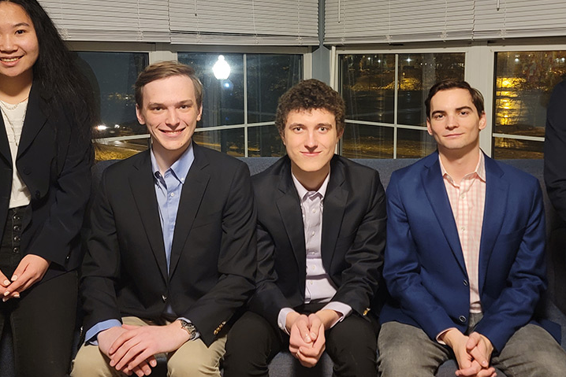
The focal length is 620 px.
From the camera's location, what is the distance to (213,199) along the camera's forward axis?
2057 millimetres

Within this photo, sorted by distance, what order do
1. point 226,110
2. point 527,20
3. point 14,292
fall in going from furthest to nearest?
point 226,110, point 527,20, point 14,292

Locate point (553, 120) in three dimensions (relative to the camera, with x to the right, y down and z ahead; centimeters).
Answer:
(91, -23, 203)

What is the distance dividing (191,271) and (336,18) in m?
2.25

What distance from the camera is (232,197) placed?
6.80ft

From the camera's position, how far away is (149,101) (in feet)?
6.66

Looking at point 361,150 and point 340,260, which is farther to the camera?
point 361,150

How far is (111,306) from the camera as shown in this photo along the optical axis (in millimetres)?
1989

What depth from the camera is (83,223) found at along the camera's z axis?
227 cm

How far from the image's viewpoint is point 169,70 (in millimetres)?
2046

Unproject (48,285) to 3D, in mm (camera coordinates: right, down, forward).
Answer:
(-742, 307, 2049)

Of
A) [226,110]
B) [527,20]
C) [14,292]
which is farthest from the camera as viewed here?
[226,110]

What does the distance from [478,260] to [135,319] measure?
1.13m

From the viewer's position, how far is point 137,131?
324cm

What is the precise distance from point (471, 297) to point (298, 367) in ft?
2.03

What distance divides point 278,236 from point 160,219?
391 mm

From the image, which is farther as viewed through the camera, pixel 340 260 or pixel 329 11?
pixel 329 11

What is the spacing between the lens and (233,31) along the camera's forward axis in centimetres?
342

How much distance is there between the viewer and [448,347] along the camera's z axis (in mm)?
1944

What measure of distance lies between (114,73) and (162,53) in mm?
269

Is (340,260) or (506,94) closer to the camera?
(340,260)

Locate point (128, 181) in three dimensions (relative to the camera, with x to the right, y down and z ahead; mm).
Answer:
(-503, -24, 2074)

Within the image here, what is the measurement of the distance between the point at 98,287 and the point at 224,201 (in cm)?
47
